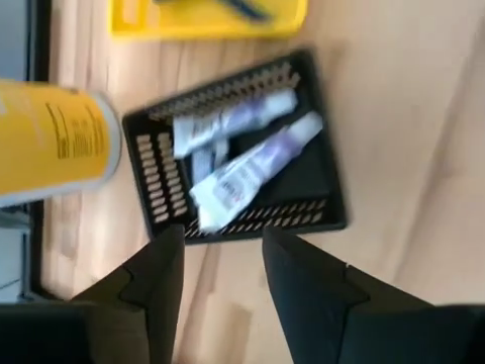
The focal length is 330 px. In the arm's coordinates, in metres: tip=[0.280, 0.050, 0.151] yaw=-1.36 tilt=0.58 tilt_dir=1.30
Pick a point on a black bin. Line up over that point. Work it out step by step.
Black bin: pixel (160, 172)
Spot straight below the gripper: (316, 193)
Gap right in the picture ≈ -0.126 m
Gap up in the picture ≈ 0.015 m
Picture right, in the arm's axes = (cos(yaw), sin(yaw)) = (cos(-1.36), sin(-1.36)) = (0.209, -0.978)
Picture up, in the arm's axes = (-sin(yaw), cos(yaw)) = (0.978, 0.209)
Move = gap right × picture right + gap up × picture up = -0.126 × (0.209, -0.978) + 0.015 × (0.978, 0.209) = (-0.012, 0.126) m
Target = tip + move = (0.280, 0.050) + (-0.012, 0.126) = (0.268, 0.176) m
Length of the move = √((-0.012)² + 0.126²) = 0.127 m
Already lined up (within 0.02 m)? 0.127 ≥ 0.02, so no
